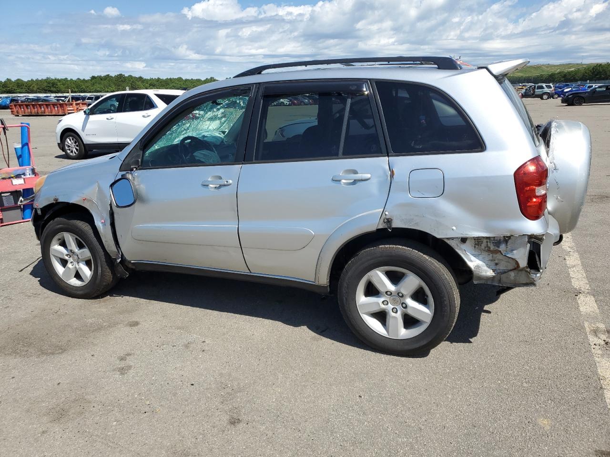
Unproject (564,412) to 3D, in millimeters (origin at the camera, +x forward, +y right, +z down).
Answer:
(2930, 1448, 1025)

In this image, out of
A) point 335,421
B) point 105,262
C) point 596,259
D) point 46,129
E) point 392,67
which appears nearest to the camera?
point 335,421

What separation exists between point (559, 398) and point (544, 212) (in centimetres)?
112

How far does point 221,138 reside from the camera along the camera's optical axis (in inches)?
159

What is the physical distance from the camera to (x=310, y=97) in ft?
12.3

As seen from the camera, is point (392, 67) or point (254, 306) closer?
point (392, 67)

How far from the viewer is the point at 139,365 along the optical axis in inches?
140

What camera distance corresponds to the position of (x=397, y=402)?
307 centimetres

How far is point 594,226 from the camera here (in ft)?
21.3

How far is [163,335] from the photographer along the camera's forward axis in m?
3.97

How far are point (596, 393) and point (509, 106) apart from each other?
179cm

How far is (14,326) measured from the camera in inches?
165

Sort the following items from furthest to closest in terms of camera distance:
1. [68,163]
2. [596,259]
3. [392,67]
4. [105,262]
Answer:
1. [68,163]
2. [596,259]
3. [105,262]
4. [392,67]

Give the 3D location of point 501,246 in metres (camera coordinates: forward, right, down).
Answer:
(3.24, 1.21, 0.11)

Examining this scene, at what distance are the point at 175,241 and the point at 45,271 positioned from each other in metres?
2.18

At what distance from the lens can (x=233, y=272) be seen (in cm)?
404

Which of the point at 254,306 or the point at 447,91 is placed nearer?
the point at 447,91

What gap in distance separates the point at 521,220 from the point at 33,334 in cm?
361

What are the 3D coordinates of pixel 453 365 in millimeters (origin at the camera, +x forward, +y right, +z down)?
(3447, 978, 903)

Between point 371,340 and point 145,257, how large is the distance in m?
1.99

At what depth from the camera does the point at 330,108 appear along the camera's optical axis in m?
3.65

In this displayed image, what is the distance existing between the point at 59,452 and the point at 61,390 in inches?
24.5

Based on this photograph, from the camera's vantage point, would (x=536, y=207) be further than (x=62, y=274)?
No
